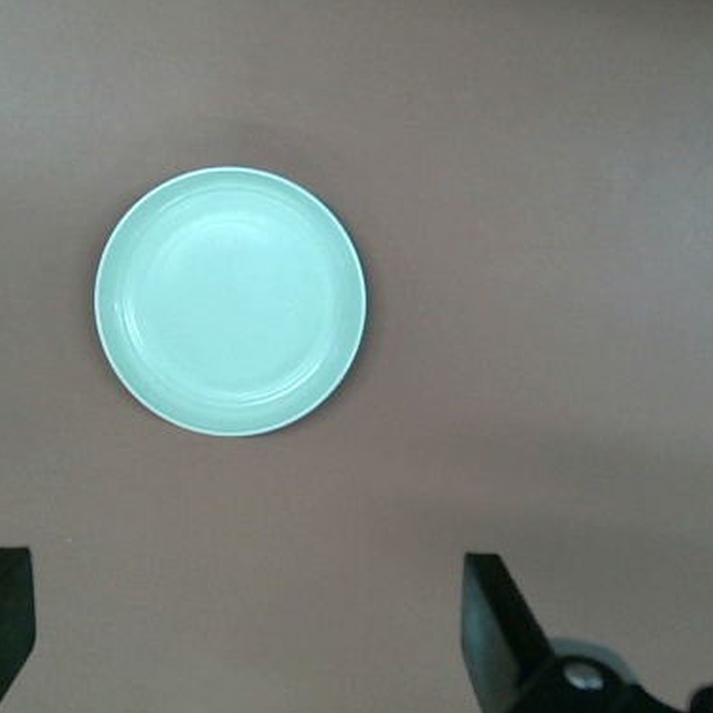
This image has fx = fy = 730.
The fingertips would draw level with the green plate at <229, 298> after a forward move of 39cm.
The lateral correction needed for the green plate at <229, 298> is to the left.
